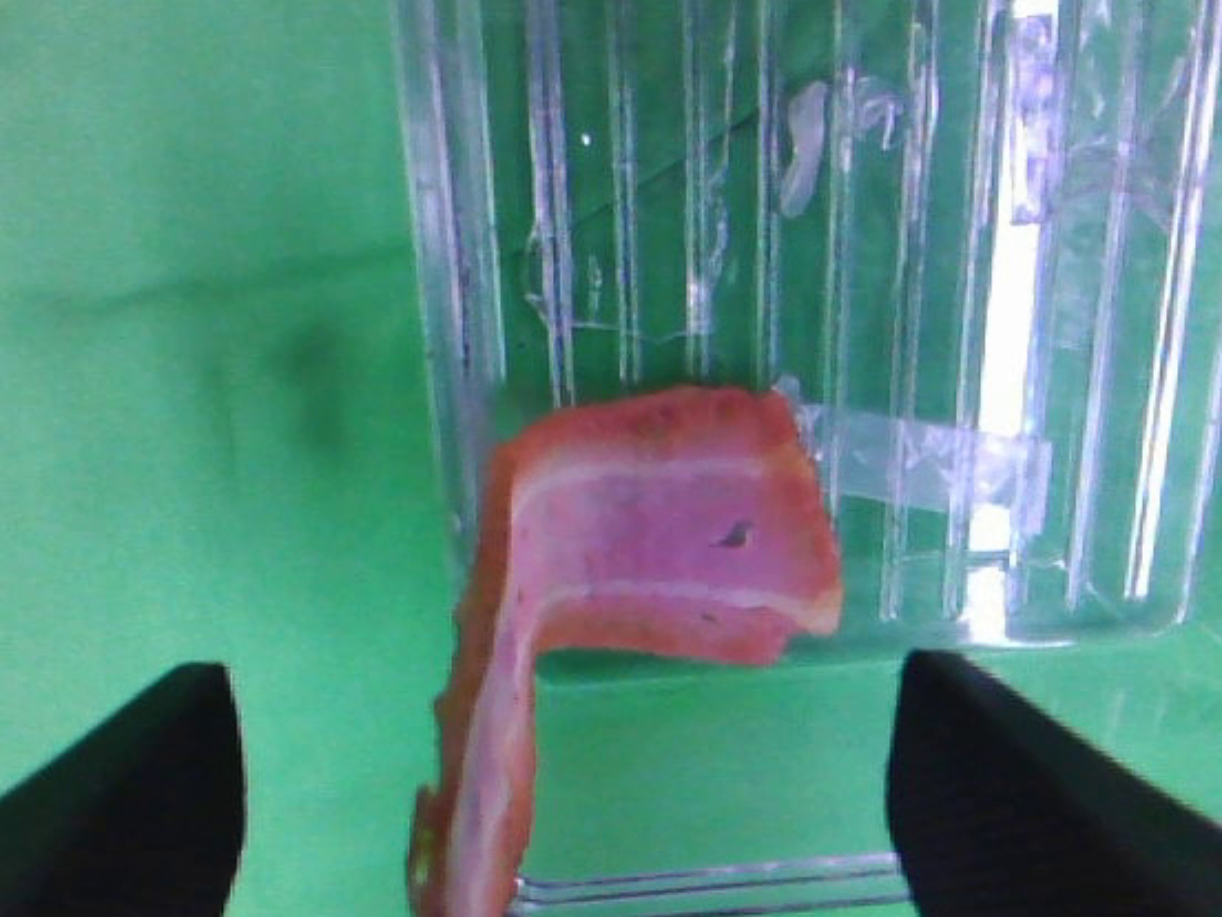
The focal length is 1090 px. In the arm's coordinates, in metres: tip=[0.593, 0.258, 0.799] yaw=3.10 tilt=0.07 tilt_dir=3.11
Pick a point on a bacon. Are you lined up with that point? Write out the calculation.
Bacon: at (651, 523)
Where the gripper would land: (535, 542)
Error right in the image ≈ 0.019 m
Error up in the image ≈ -0.002 m
Image right, in the arm's axes = (cos(yaw), sin(yaw)) = (cos(3.10), sin(3.10)) = (-0.999, 0.042)
Image up, in the arm's axes = (-sin(yaw), cos(yaw)) = (-0.042, -0.999)
Move = error right × image right + error up × image up = 0.019 × (-0.999, 0.042) + (-0.002) × (-0.042, -0.999) = (-0.019, 0.003) m
Goal = tip + move = (0.593, 0.258) + (-0.019, 0.003) = (0.574, 0.261) m
Distance to move = √((-0.019)² + 0.003²) = 0.019 m
Lined up (within 0.02 m)? 0.019 < 0.02, so yes
